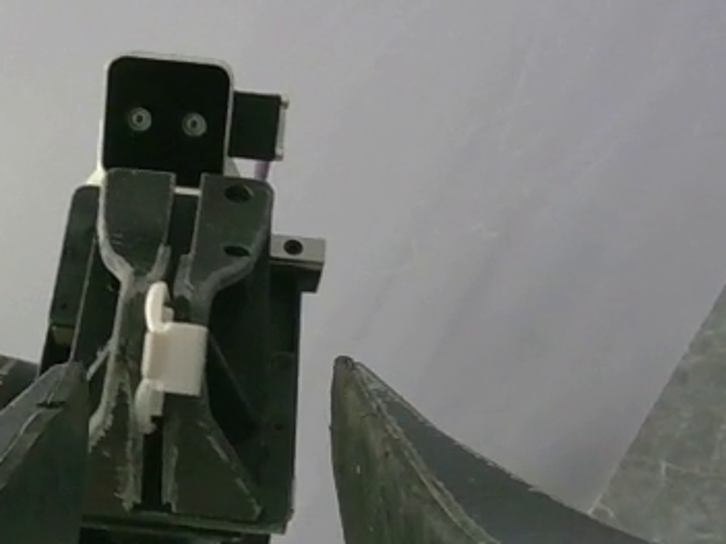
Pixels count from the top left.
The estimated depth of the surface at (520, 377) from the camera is 0.75 meters.
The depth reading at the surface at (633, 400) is 0.78 meters.
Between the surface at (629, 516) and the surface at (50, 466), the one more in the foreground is the surface at (50, 466).
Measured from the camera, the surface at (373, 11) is 0.68 meters away.
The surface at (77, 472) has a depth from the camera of 0.13 meters.
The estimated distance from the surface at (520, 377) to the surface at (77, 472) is 0.64 meters.
